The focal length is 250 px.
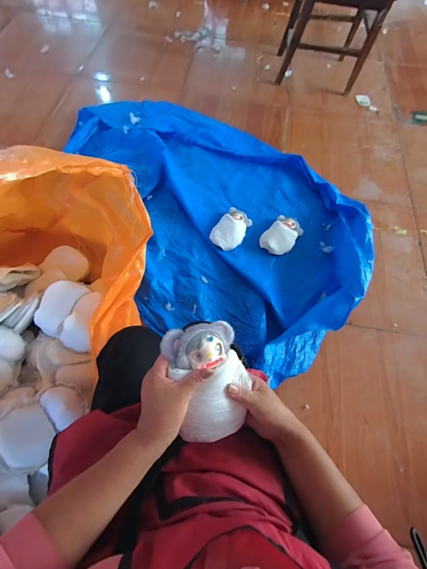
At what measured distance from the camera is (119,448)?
32.0cm

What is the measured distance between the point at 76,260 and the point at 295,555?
35.38 inches

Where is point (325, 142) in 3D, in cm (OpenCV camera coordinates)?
(55.6, -70.7, 124.4)

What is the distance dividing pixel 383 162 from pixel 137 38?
167.8cm

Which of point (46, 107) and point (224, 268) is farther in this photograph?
point (46, 107)

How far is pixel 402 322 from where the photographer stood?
3.001ft

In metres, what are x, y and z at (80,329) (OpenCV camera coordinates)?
(-0.377, 0.127, 0.709)

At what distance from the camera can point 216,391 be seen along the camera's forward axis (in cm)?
36.6

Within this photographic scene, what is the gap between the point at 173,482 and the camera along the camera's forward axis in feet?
1.109

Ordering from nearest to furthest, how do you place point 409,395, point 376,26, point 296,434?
point 296,434, point 409,395, point 376,26

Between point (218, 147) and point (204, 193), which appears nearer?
point (204, 193)

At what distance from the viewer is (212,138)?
1.202 m

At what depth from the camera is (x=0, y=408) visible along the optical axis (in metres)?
0.561

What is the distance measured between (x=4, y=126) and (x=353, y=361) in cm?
191.3

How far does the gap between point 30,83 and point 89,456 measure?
1.883 m

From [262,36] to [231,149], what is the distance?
117.8 centimetres

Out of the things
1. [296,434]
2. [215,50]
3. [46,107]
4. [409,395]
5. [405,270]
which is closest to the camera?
[296,434]

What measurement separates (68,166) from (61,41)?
1.684 meters

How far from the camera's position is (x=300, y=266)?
0.993 m

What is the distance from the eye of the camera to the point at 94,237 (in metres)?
0.894

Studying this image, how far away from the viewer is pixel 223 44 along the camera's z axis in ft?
5.007

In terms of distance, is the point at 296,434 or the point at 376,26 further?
the point at 376,26

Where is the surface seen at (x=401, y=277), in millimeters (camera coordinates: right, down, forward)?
(741, -27, 987)
